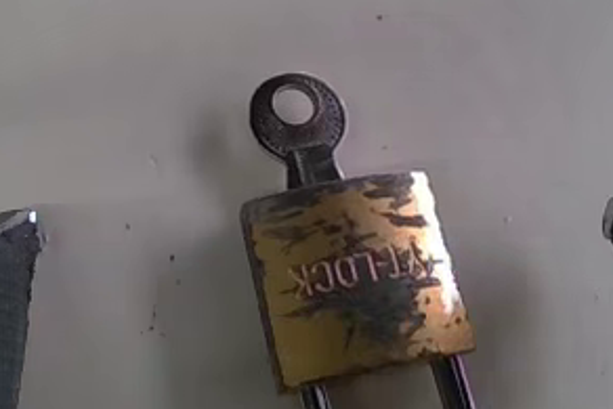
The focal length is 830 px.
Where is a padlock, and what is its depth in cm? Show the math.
Location: (349, 256)
Edges: (265, 328), (452, 272)
Size in pixels = sqrt((452 - 265)^2 + (328 - 272)^2) = 195 px
Physical size ≈ 2.3 cm
Depth = focal length * physical size / size in pixels = 830 * 2.3 / 195 = 9.8 cm
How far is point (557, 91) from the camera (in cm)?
12.3
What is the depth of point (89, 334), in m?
0.104
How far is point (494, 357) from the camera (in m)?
0.105
